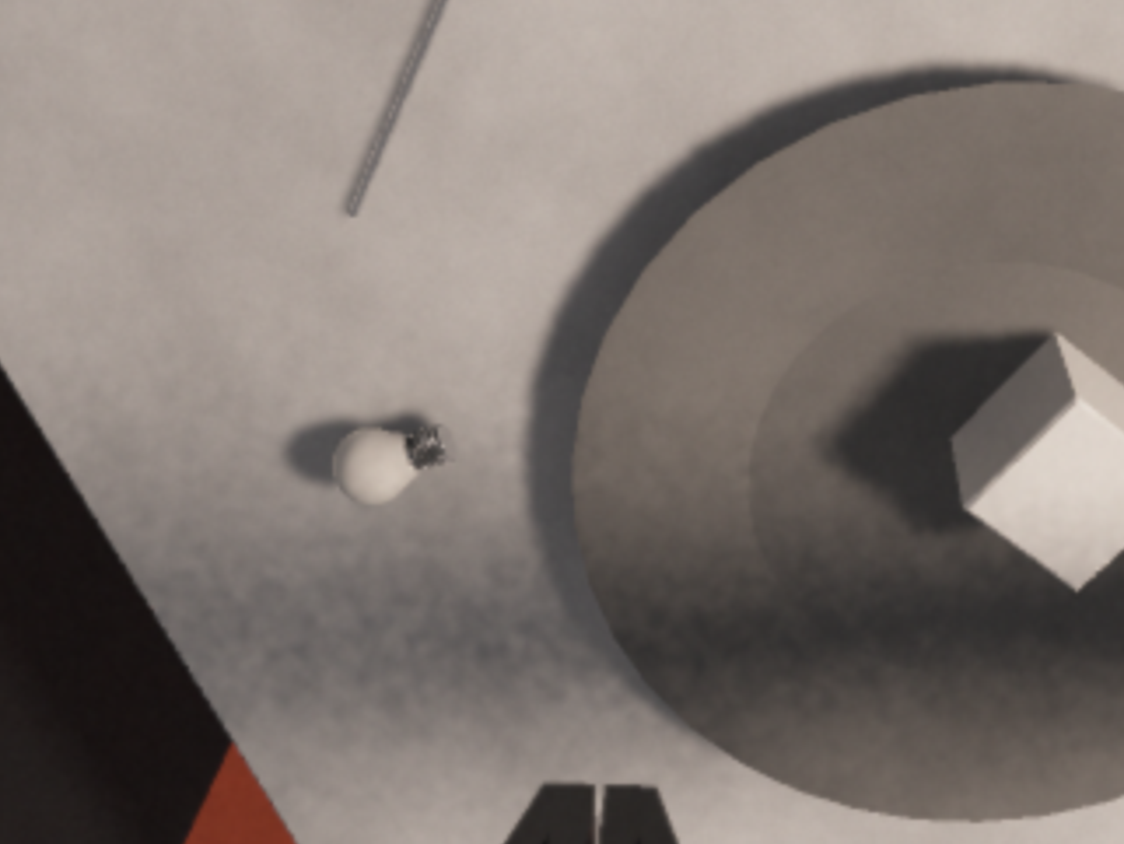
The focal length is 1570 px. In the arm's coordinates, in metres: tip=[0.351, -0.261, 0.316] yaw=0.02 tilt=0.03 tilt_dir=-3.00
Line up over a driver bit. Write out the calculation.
Driver bit: pixel (407, 82)
Spot straight below the gripper: (725, 2)
Offset right in the image ~ -0.084 m
Offset up in the image ~ -0.021 m
Image right, in the arm's axes = (cos(yaw), sin(yaw)) = (cos(0.02), sin(0.02)) = (1.000, 0.020)
Image up, in the arm's axes = (-sin(yaw), cos(yaw)) = (-0.020, 1.000)
Move = offset right * image right + offset up * image up = -0.084 * (1.000, 0.020) + (-0.021) * (-0.020, 1.000) = (-0.084, -0.023) m
Target = tip + move = (0.351, -0.261) + (-0.084, -0.023) = (0.267, -0.284) m
Distance to move = sqrt((-0.084)**2 + (-0.023)**2) = 0.087 m
Already lined up (within 0.02 m)? 0.087 >= 0.02, so no
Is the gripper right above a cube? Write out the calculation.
Cube: pixel (1066, 464)
Spot straight below the gripper: (725, 2)
Offset right in the image ~ 0.096 m
Offset up in the image ~ -0.106 m
Image right, in the arm's axes = (cos(yaw), sin(yaw)) = (cos(0.02), sin(0.02)) = (1.000, 0.020)
Image up, in the arm's axes = (-sin(yaw), cos(yaw)) = (-0.020, 1.000)
Move = offset right * image right + offset up * image up = 0.096 * (1.000, 0.020) + (-0.106) * (-0.020, 1.000) = (0.098, -0.104) m
Target = tip + move = (0.351, -0.261) + (0.098, -0.104) = (0.449, -0.365) m
Distance to move = sqrt(0.098**2 + (-0.104)**2) = 0.143 m
Lined up (within 0.02 m)? 0.143 >= 0.02, so no
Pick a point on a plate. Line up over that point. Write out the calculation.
Plate: pixel (859, 379)
Spot straight below the gripper: (725, 2)
Offset right in the image ~ 0.042 m
Offset up in the image ~ -0.104 m
Image right, in the arm's axes = (cos(yaw), sin(yaw)) = (cos(0.02), sin(0.02)) = (1.000, 0.020)
Image up, in the arm's axes = (-sin(yaw), cos(yaw)) = (-0.020, 1.000)
Move = offset right * image right + offset up * image up = 0.042 * (1.000, 0.020) + (-0.104) * (-0.020, 1.000) = (0.044, -0.103) m
Target = tip + move = (0.351, -0.261) + (0.044, -0.103) = (0.395, -0.364) m
Distance to move = sqrt(0.044**2 + (-0.103)**2) = 0.112 m
Already lined up (within 0.02 m)? 0.112 >= 0.02, so no
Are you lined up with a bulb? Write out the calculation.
Bulb: pixel (386, 460)
Spot straight below the gripper: (725, 2)
Offset right in the image ~ -0.097 m
Offset up in the image ~ -0.128 m
Image right, in the arm's axes = (cos(yaw), sin(yaw)) = (cos(0.02), sin(0.02)) = (1.000, 0.020)
Image up, in the arm's axes = (-sin(yaw), cos(yaw)) = (-0.020, 1.000)
Move = offset right * image right + offset up * image up = -0.097 * (1.000, 0.020) + (-0.128) * (-0.020, 1.000) = (-0.094, -0.130) m
Target = tip + move = (0.351, -0.261) + (-0.094, -0.130) = (0.257, -0.391) m
Distance to move = sqrt((-0.094)**2 + (-0.130)**2) = 0.160 m
Lined up (within 0.02 m)? 0.160 >= 0.02, so no
